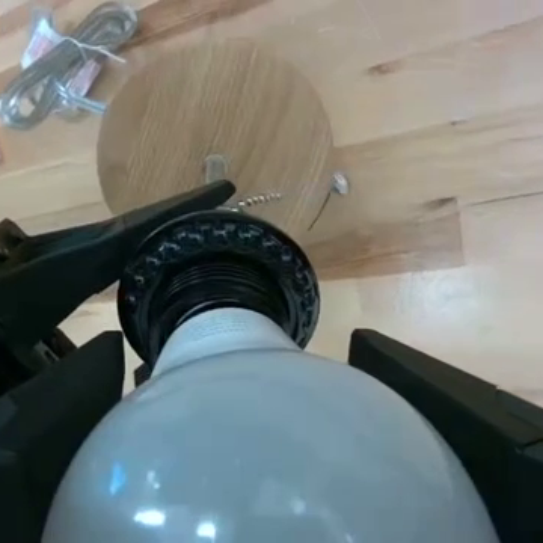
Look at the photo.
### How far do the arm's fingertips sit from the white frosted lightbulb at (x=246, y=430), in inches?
~2.0 inches

